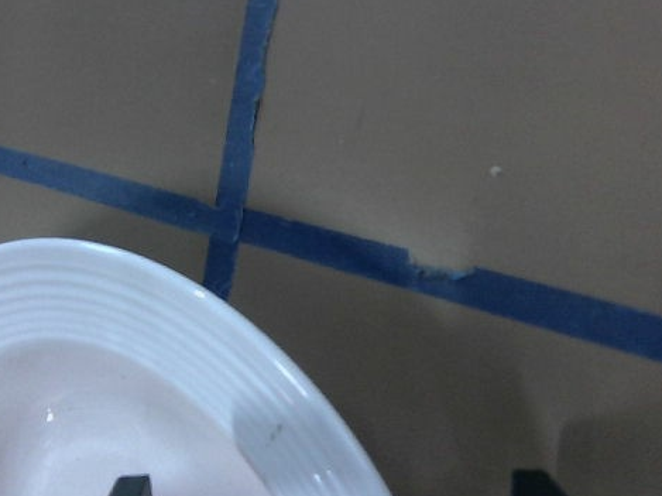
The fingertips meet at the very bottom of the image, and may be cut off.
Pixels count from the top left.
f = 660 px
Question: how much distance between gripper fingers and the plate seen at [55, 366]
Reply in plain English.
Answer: It measures 9.2 centimeters.

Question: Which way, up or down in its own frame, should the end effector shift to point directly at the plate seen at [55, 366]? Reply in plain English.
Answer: Move up.

